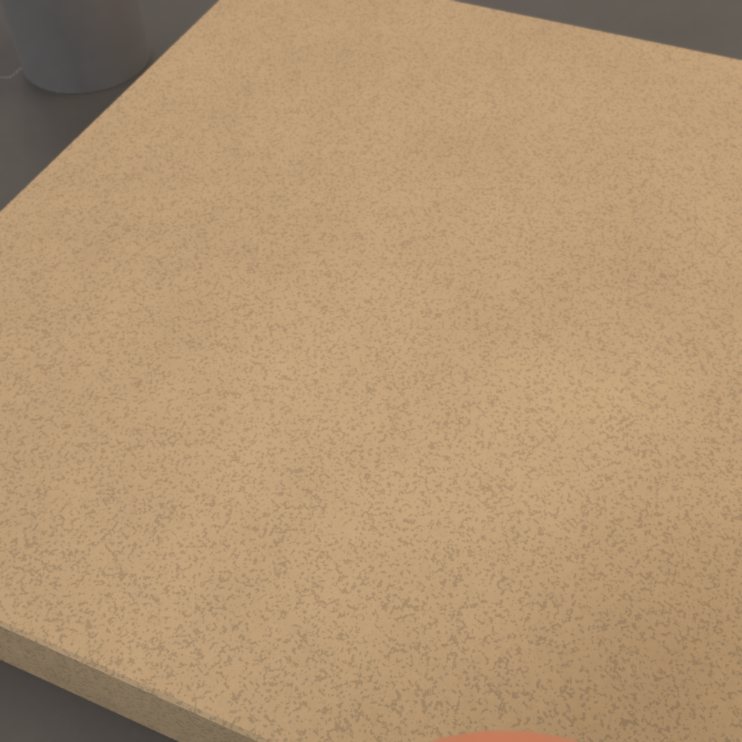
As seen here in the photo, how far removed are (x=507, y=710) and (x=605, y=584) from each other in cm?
3.2

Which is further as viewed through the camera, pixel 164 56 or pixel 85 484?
pixel 164 56

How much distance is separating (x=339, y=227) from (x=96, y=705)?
12.8 cm

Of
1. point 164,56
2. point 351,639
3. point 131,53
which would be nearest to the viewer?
point 351,639

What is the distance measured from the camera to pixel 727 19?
1.165ft

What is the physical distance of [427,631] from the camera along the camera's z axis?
16.6 centimetres

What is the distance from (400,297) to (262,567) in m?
0.08

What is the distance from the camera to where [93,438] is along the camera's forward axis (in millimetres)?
194

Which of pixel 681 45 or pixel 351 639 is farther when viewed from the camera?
pixel 681 45

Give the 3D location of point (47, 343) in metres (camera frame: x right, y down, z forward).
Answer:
(-0.076, -0.007, 0.212)

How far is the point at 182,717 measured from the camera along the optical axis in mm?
163

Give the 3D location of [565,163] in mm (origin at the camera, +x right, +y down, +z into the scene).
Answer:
(55, -58, 254)

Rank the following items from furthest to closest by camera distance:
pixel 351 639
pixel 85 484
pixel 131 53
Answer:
pixel 131 53
pixel 85 484
pixel 351 639

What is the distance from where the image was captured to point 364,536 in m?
0.18

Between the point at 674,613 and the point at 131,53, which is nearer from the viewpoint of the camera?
the point at 674,613

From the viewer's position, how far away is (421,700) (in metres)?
0.16

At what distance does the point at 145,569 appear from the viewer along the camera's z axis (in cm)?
17.4

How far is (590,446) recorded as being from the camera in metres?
0.19

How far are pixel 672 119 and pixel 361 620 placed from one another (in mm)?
182

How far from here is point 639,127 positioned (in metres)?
0.27

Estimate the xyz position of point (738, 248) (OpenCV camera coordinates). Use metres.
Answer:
(0.094, -0.032, 0.232)

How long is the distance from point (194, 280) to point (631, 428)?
110 mm

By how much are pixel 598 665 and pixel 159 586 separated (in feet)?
0.27
